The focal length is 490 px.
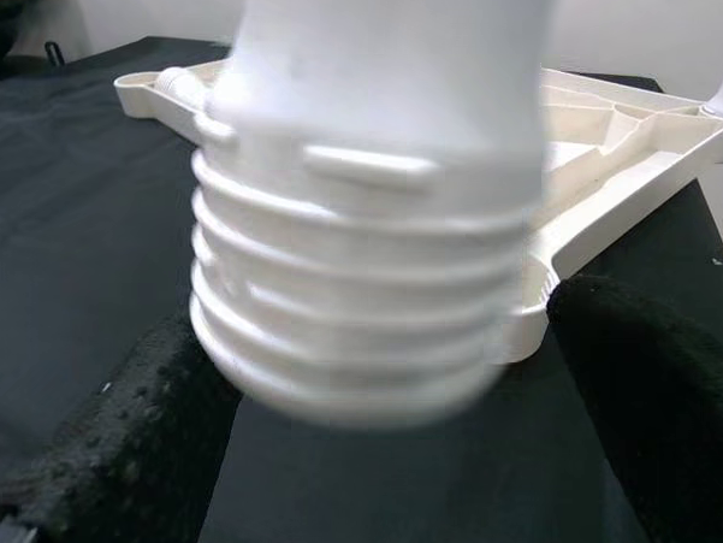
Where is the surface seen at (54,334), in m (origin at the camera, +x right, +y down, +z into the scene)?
(-0.158, 0.032, 0.253)

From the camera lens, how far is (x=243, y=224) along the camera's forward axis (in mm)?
63

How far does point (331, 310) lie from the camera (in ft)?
0.200

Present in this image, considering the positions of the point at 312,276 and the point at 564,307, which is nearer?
the point at 312,276

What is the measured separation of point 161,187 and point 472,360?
1.187 feet

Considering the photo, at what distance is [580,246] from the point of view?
26.3 cm

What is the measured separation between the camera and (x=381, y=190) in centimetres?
5.8

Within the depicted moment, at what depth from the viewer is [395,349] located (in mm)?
63

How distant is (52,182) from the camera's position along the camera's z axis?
39.2cm

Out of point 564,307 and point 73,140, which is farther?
point 73,140

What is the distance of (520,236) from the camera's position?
0.235ft

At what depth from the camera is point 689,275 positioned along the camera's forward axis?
27.4 centimetres

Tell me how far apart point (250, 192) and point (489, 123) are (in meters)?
0.032

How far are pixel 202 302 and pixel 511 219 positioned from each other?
46mm

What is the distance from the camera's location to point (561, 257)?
0.250 meters

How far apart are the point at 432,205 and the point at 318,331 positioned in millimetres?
21

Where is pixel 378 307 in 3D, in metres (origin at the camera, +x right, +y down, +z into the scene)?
(0.002, 0.004, 0.061)

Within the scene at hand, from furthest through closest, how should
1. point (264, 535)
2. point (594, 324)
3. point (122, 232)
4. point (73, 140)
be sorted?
point (73, 140) > point (122, 232) > point (264, 535) > point (594, 324)

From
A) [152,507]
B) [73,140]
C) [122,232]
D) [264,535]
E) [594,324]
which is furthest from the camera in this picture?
[73,140]

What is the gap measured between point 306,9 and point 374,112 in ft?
0.050

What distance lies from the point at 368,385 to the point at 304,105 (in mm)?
37

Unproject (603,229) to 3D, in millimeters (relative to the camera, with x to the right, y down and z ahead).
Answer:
(138, -24, 274)

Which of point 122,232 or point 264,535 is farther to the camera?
point 122,232
